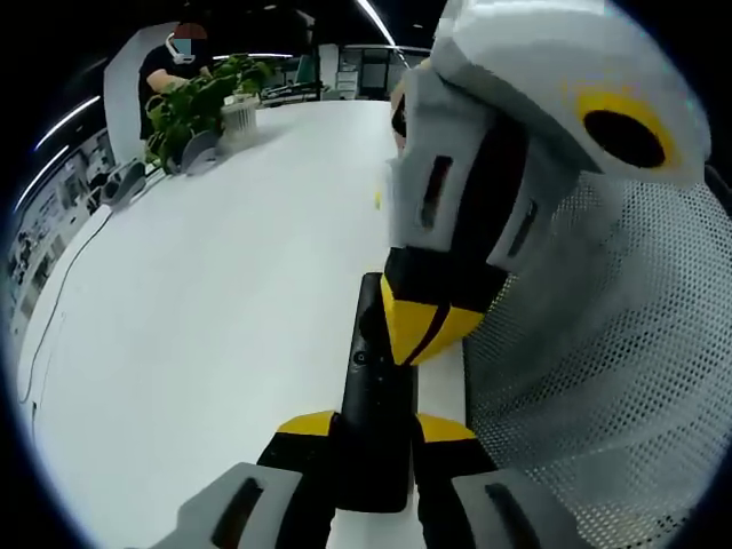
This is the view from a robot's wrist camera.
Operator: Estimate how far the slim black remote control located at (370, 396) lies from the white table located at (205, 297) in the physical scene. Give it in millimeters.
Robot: 158 mm.
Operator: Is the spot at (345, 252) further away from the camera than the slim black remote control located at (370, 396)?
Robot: Yes.
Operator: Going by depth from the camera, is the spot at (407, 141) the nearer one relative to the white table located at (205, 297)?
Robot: Yes.
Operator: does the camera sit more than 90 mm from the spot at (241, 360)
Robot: Yes.
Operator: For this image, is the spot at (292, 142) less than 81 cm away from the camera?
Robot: Yes.
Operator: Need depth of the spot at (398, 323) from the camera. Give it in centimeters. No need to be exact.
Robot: 10 cm.
